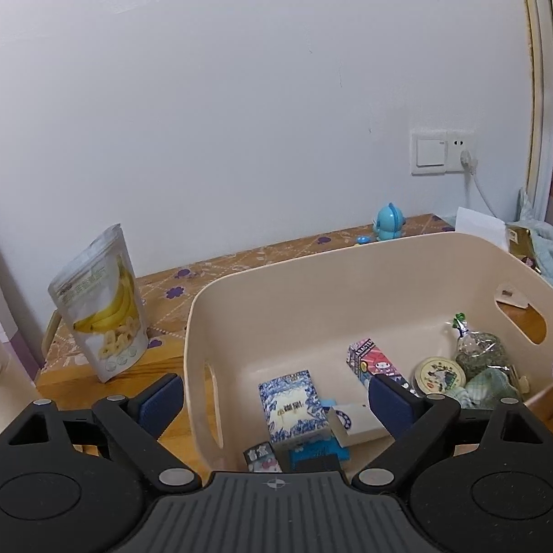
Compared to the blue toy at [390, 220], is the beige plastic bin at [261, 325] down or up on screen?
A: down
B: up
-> A
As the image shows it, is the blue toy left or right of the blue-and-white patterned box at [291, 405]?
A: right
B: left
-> A
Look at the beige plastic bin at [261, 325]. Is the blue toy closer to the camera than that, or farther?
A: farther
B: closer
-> A
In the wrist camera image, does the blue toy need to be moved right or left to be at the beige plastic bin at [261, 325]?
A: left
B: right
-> A
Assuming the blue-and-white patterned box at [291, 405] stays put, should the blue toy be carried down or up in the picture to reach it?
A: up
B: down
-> B
